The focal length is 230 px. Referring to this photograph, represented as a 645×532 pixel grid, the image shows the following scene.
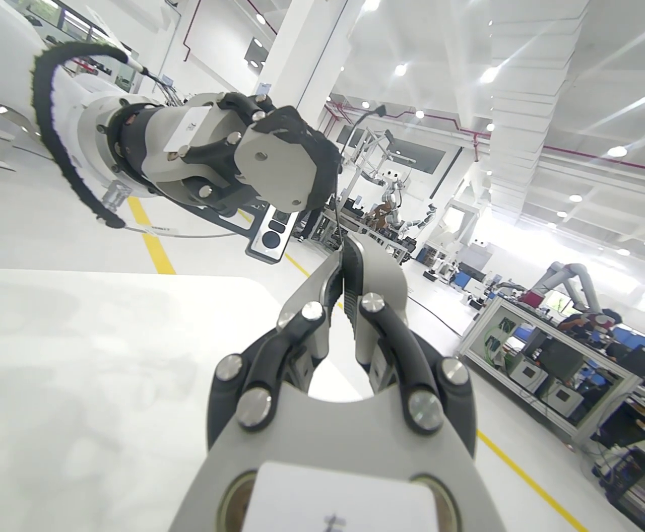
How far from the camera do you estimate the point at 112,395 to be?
0.238m

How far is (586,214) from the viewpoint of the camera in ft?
18.064

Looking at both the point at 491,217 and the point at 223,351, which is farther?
the point at 491,217

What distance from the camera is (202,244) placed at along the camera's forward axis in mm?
2155

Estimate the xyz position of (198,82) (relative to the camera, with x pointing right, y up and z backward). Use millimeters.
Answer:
(-3657, 4246, -5735)

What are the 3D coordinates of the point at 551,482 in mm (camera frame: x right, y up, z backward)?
(1435, -1605, -1521)

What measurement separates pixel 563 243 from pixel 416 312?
5.083 metres

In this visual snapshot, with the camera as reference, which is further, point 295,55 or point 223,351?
point 295,55

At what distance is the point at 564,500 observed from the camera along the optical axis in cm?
143.4

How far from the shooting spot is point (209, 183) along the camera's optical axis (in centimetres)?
13.8

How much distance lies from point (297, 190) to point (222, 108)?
0.242 ft

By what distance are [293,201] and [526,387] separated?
3.445 meters

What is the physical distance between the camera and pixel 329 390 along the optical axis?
0.408m

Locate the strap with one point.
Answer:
(339, 221)

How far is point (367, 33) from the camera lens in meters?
5.035

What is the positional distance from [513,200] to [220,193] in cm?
776.0

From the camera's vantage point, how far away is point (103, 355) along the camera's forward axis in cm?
26.7

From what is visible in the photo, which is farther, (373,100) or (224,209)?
(373,100)
